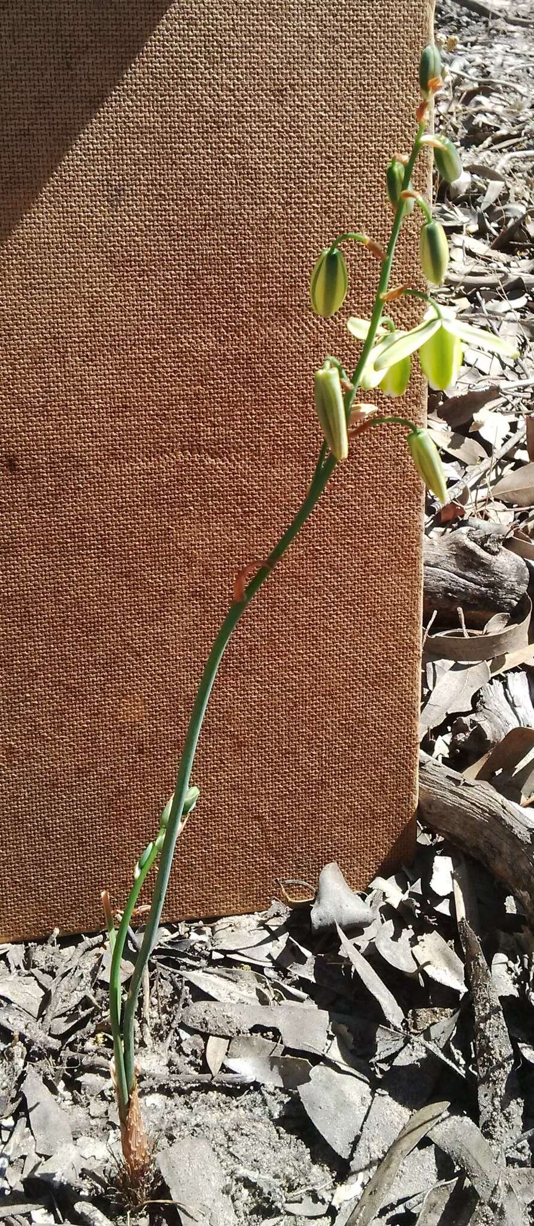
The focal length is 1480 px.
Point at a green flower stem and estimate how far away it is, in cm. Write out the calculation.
Pixel: (218, 654)
Opposite edges: (123, 1088), (416, 139)
Apparent size = sqrt((416 - 123)^2 + (1088 - 139)^2) = 993 px
Physical size: about 28.2 cm
Depth = focal length * physical size / apparent size = 1480 * 28.2 / 993 = 42.0 cm
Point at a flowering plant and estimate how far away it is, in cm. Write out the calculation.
Pixel: (334, 450)
Opposite edges: (129, 1180), (437, 55)
Apparent size = sqrt((437 - 129)^2 + (1180 - 55)^2) = 1166 px
Physical size: about 29.8 cm
Depth = focal length * physical size / apparent size = 1480 * 29.8 / 1166 = 37.8 cm
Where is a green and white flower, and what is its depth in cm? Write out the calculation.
Pixel: (429, 345)
Opposite edges: (352, 335), (513, 345)
Apparent size = sqrt((513 - 352)^2 + (345 - 335)^2) = 161 px
Physical size: about 4.0 cm
Depth = focal length * physical size / apparent size = 1480 * 4.0 / 161 = 36.8 cm
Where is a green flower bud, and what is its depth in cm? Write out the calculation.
Pixel: (331, 411)
Opposite edges: (324, 367), (340, 460)
Apparent size = sqrt((340 - 324)^2 + (460 - 367)^2) = 94 px
Physical size: about 2.3 cm
Depth = focal length * physical size / apparent size = 1480 * 2.3 / 94 = 36.2 cm
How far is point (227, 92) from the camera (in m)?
0.513
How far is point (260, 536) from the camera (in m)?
0.572
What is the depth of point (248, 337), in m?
0.542
